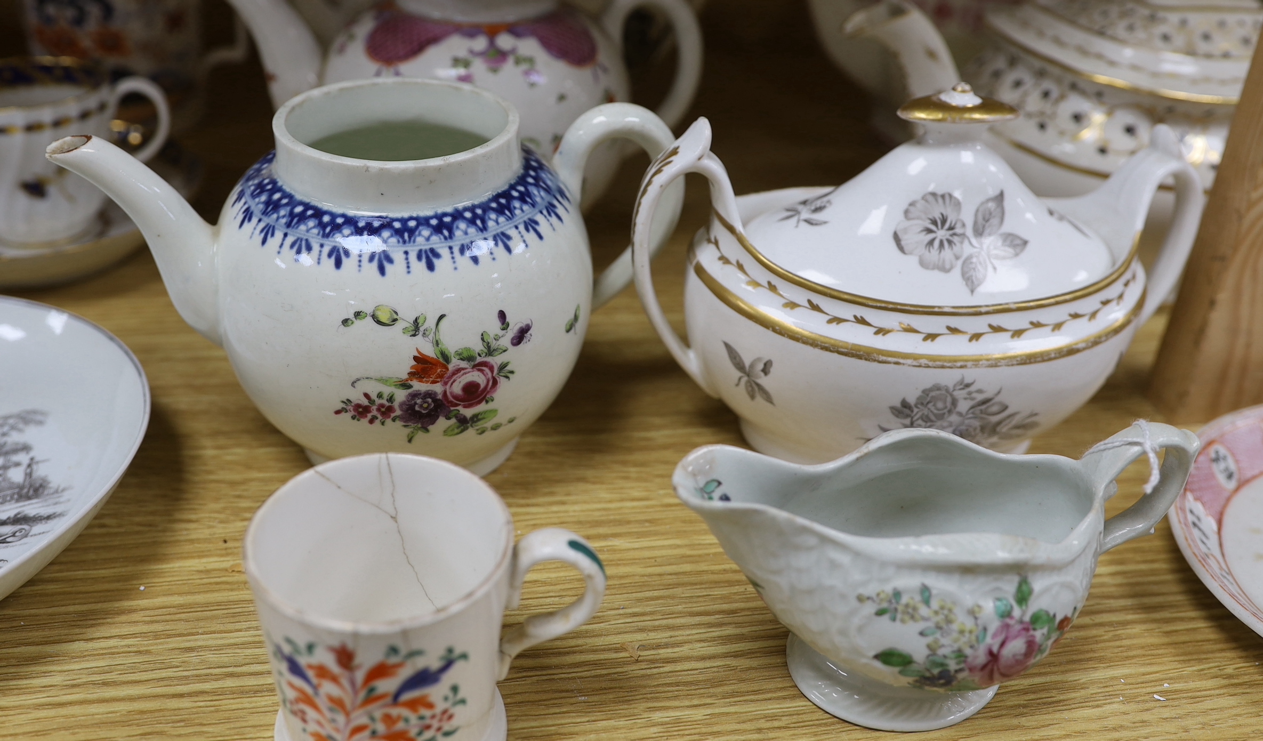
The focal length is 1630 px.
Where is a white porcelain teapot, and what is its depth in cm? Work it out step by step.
Location: (387, 270)
Opposite edges: (48, 154), (629, 280)
Apparent size = sqrt((629 - 48)^2 + (280 - 154)^2) = 595 px
Real size: about 18.8 cm
Distance = focal length * real size / apparent size = 1630 * 18.8 / 595 = 51.5 cm
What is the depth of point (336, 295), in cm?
49.8
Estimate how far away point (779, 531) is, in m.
0.44
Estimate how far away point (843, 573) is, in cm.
44.3
